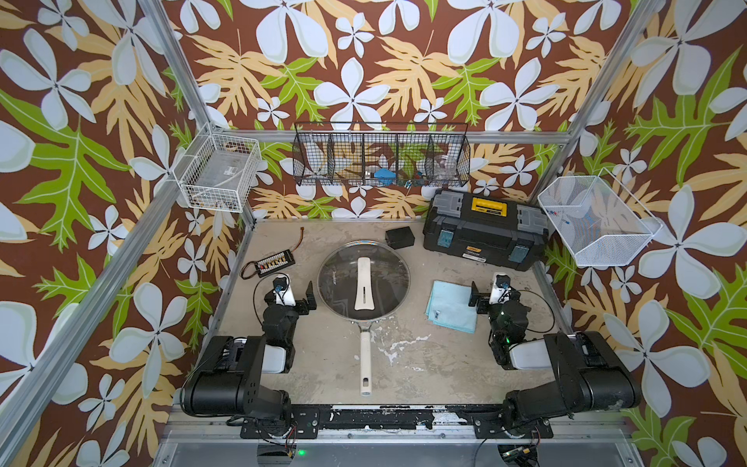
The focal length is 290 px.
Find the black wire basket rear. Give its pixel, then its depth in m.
(364, 153), 0.986 m
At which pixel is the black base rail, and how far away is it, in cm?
(486, 420), 75.6 cm
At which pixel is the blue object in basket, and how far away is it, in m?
(385, 176), 0.964 m
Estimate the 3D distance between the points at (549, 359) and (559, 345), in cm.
3.7
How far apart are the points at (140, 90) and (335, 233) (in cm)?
72.2
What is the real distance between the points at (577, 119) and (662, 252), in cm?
49.6
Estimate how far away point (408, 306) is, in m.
0.970
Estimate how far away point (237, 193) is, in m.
0.777
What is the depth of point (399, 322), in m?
0.942
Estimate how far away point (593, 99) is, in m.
0.850
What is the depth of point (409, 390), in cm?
81.1
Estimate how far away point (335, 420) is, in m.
0.764
